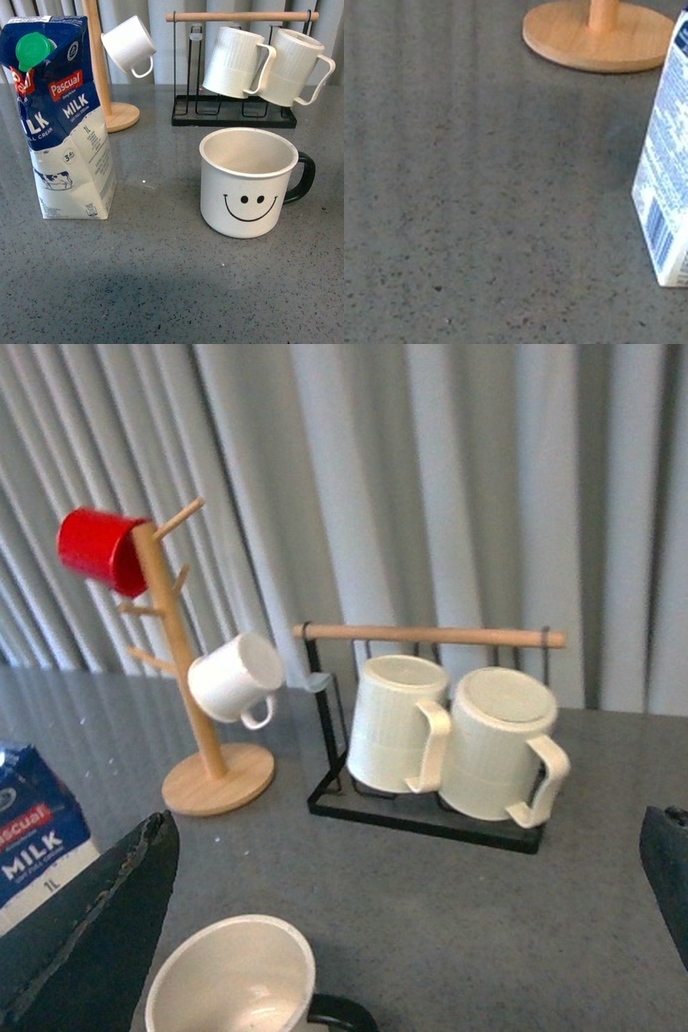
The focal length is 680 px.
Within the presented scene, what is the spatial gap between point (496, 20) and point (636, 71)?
0.14 metres

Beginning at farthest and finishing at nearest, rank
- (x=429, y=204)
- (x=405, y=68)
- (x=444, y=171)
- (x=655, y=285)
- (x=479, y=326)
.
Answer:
1. (x=405, y=68)
2. (x=444, y=171)
3. (x=429, y=204)
4. (x=655, y=285)
5. (x=479, y=326)

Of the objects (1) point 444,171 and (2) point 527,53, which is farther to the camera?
(2) point 527,53

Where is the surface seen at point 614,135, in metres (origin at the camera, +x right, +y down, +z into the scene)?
(0.060, -0.023, 0.416)

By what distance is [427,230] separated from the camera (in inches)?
13.07

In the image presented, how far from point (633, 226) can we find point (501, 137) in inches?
4.07

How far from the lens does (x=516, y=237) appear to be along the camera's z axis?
1.088ft

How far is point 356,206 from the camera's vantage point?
0.34m

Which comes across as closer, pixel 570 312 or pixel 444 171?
pixel 570 312

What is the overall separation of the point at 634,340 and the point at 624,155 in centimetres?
14.0

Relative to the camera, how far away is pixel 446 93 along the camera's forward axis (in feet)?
1.47

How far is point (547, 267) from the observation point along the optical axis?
31.6 cm

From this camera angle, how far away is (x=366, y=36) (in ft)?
1.70

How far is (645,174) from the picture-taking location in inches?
13.43

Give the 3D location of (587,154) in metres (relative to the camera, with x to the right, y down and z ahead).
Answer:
(0.042, -0.011, 0.398)

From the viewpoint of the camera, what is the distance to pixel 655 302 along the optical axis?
11.88 inches

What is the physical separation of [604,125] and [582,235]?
0.360 feet

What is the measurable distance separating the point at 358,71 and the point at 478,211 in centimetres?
17.7

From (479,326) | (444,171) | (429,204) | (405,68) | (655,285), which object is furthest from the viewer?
(405,68)

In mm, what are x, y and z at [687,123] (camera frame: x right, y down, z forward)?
(74, -21, 296)

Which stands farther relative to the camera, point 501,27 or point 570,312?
point 501,27

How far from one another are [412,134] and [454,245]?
0.340ft

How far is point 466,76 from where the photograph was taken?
46.9 cm
